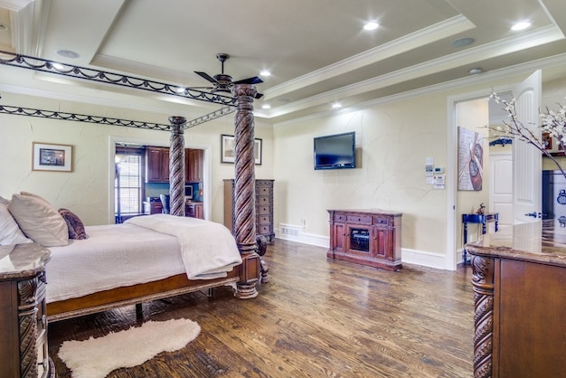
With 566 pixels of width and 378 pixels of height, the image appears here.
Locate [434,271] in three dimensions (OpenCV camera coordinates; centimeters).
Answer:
(211, 115, 443)

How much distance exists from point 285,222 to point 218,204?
1562 millimetres

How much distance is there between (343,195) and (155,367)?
176 inches

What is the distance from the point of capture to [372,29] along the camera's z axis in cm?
345

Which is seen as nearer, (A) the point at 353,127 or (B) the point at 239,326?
(B) the point at 239,326

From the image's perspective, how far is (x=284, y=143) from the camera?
722 cm

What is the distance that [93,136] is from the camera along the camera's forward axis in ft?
17.4

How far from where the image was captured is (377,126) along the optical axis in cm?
535

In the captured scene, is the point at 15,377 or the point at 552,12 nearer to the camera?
the point at 15,377

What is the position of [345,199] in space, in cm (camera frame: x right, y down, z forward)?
(117, 19, 589)

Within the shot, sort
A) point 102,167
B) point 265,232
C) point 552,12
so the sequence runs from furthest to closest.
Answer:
1. point 265,232
2. point 102,167
3. point 552,12

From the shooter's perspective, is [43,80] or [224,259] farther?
[43,80]

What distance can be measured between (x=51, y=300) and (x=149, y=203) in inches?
264

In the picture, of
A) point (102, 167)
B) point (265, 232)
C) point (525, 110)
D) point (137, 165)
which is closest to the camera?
point (525, 110)

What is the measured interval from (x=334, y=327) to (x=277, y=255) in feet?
9.27

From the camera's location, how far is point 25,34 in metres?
3.26

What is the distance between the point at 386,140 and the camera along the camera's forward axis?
17.2 ft

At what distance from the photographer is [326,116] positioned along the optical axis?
6.19 meters

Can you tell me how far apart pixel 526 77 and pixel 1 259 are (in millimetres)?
5054

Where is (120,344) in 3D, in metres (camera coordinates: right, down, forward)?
(-1.20, 1.16, 2.35)

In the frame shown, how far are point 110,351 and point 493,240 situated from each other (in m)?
2.51

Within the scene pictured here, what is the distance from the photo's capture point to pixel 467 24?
3.17 metres

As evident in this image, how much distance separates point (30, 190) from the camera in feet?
15.7
